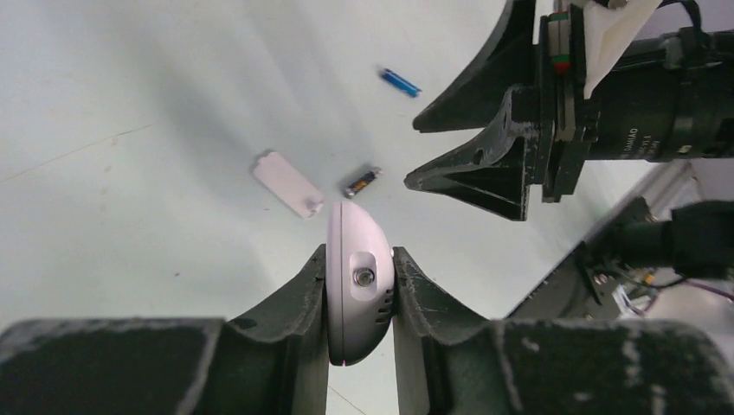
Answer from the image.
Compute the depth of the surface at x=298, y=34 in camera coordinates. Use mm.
332
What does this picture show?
A black gripper holds a smooth pale object above a white table with a few small items on it, while another black robotic gripper reaches in from the right.
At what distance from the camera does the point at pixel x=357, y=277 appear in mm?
101
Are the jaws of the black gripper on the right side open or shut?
They are open, with a gap between them.
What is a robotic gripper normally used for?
Grasping and holding objects
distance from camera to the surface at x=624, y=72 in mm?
162
